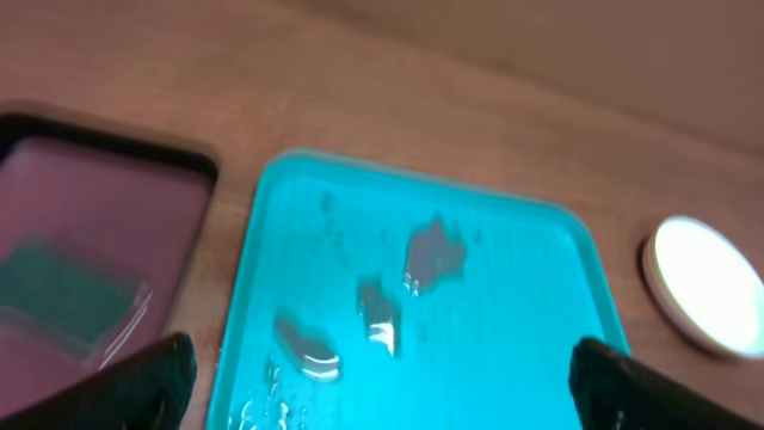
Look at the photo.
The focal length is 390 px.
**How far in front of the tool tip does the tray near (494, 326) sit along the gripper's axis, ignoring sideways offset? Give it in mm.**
about 233 millimeters

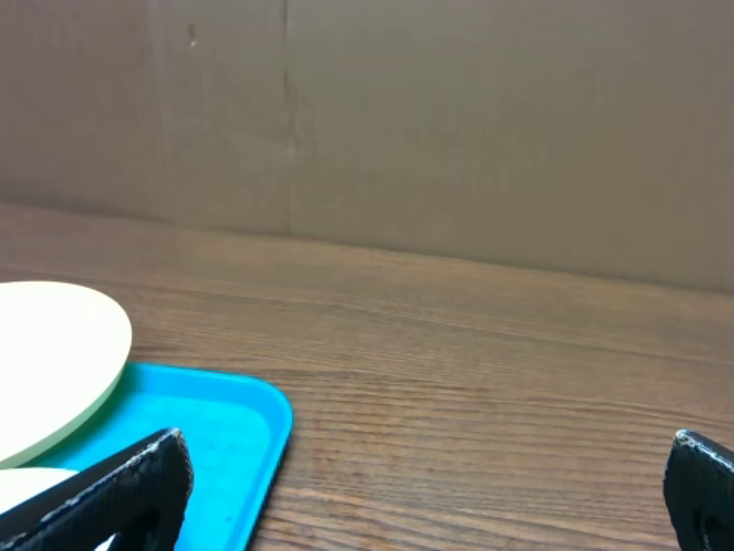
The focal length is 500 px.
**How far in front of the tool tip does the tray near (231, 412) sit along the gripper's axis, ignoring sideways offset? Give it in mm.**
about 200 millimeters

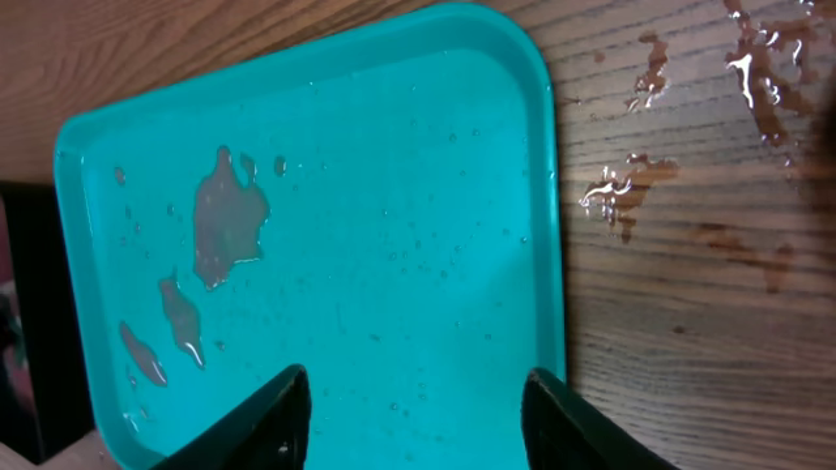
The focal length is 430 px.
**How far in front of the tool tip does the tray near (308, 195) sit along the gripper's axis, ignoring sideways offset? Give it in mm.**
about 159 millimeters

